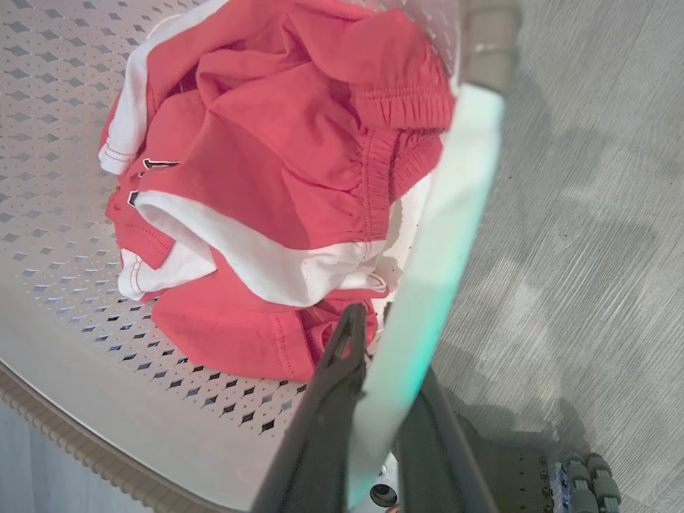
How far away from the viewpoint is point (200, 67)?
0.538 feet

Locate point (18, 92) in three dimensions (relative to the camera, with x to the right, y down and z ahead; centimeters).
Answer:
(-18.7, -9.4, 20.7)

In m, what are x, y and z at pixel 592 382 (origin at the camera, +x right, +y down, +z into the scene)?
(0.274, 0.139, 0.361)

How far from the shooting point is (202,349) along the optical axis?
20.7 centimetres

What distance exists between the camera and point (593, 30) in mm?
319

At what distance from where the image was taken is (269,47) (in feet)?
0.520

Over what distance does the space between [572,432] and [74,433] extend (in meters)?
0.452

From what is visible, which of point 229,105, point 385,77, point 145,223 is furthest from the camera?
point 145,223

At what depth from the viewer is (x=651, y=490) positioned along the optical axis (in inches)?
13.69

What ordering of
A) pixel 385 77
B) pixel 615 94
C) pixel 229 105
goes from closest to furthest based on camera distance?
pixel 385 77 < pixel 229 105 < pixel 615 94

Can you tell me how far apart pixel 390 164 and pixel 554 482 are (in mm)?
394

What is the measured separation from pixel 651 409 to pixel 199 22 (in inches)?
20.17

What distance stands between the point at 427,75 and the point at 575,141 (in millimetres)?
299

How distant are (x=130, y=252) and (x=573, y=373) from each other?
433 mm

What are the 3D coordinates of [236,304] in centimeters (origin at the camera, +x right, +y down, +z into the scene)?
(-5.7, 2.6, 19.7)

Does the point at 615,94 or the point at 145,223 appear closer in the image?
the point at 145,223

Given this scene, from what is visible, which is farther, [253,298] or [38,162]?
[38,162]

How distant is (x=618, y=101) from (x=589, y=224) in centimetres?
12.4

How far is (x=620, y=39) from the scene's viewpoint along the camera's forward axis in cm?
31.1

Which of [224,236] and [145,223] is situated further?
[145,223]

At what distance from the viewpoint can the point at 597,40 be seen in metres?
0.319

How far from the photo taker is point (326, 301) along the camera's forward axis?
19.7cm

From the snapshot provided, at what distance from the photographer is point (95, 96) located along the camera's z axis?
229mm
